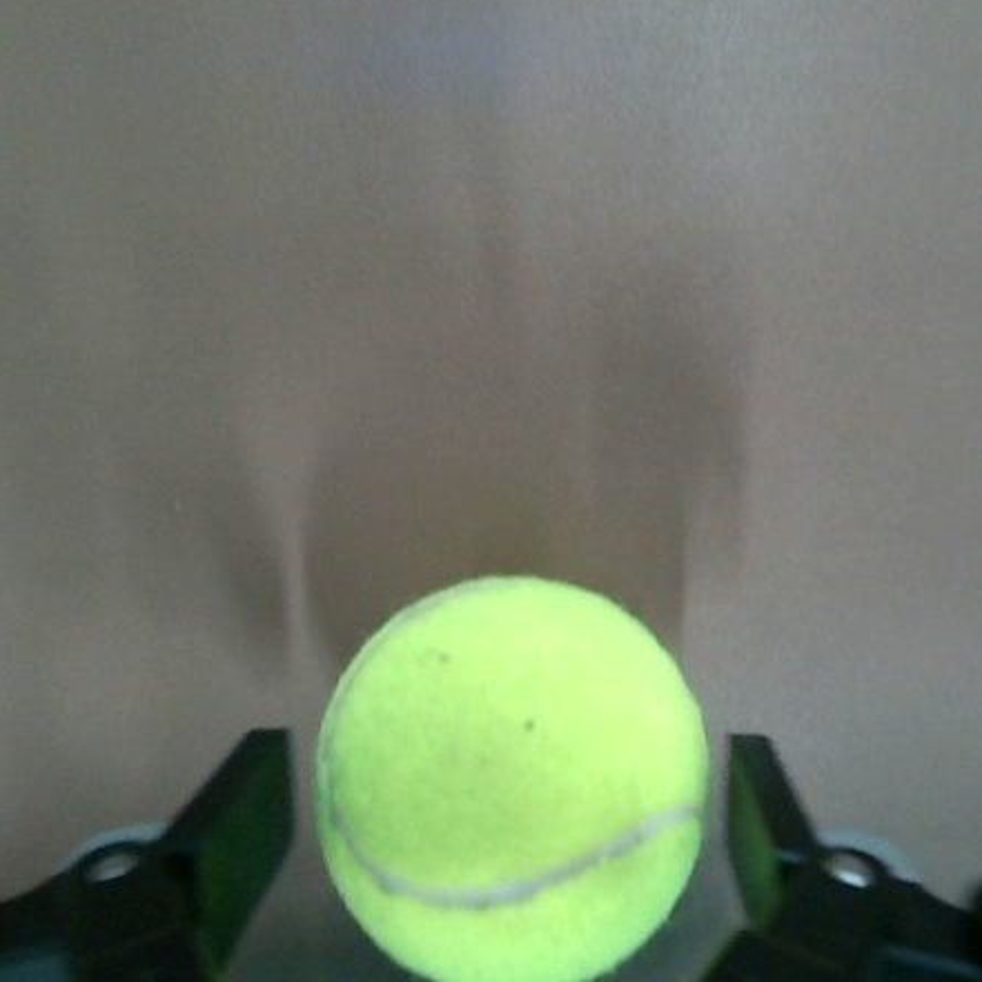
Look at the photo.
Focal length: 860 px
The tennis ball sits 4.1 centimeters from the gripper's fingertips.
